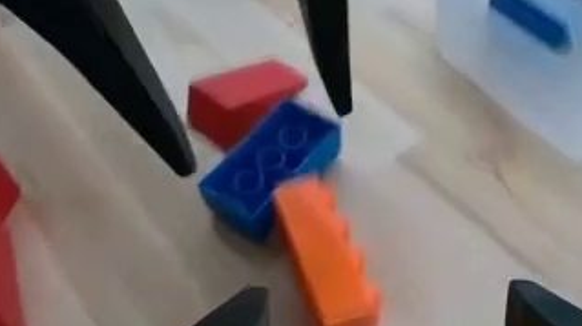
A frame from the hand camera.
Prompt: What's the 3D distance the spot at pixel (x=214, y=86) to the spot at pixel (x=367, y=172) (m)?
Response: 0.086 metres.

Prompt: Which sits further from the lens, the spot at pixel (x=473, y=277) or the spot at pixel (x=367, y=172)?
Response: The spot at pixel (x=367, y=172).

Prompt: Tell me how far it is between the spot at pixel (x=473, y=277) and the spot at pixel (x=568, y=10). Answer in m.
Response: 0.114 metres.

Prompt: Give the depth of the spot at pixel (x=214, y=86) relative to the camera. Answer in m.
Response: 0.298 metres.

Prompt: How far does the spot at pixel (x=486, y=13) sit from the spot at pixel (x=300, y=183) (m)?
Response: 0.121 metres.

